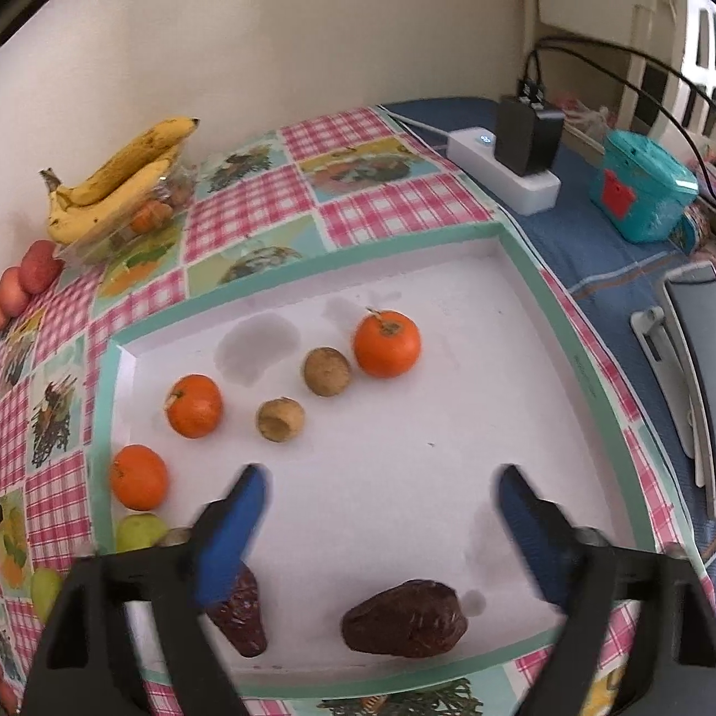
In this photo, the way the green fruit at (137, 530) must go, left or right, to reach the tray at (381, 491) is right.
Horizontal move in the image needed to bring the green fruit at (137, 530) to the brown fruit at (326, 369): right.
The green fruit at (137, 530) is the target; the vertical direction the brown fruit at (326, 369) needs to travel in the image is down.
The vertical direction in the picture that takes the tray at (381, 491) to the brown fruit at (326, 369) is up.
